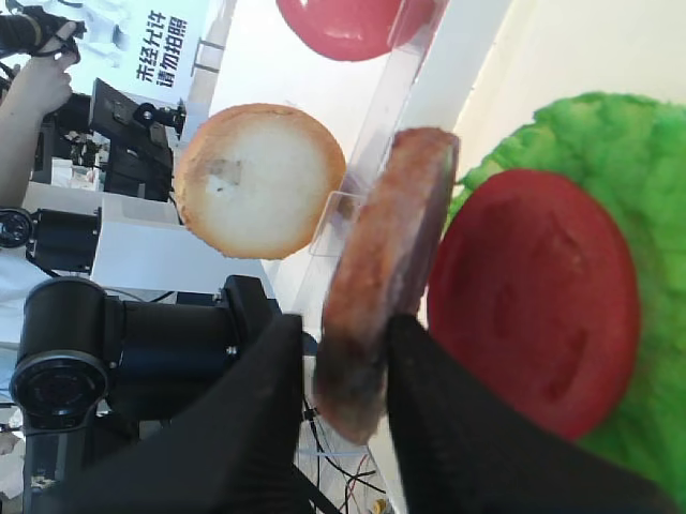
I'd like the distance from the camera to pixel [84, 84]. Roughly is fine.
roughly 234 cm
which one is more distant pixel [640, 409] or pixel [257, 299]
pixel [257, 299]
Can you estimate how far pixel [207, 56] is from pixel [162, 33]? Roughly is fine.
roughly 24 cm
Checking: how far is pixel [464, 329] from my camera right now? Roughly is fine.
roughly 17 cm
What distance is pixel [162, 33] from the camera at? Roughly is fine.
roughly 234 cm
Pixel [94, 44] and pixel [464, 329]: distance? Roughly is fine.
roughly 257 cm
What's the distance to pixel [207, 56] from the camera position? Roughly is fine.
roughly 253 cm
